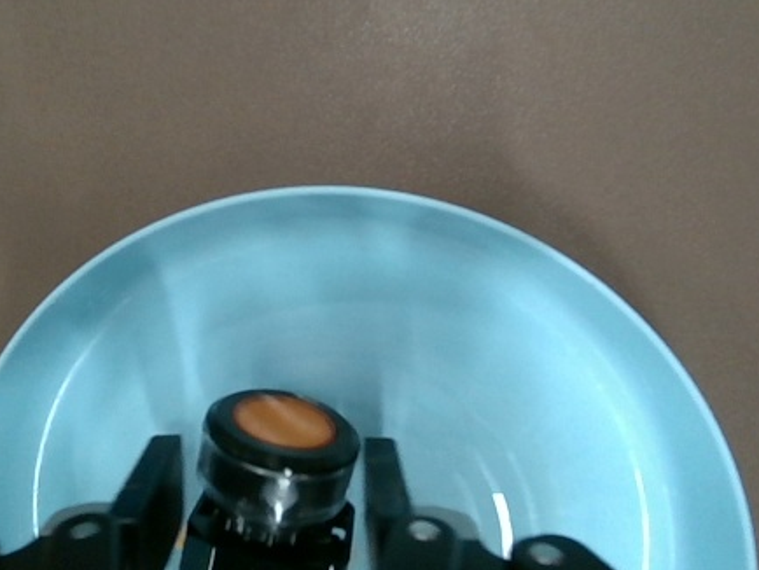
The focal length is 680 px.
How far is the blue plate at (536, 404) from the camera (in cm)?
15.1
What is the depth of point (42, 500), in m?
0.174
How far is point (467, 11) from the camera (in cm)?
15.6
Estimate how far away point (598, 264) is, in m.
0.161
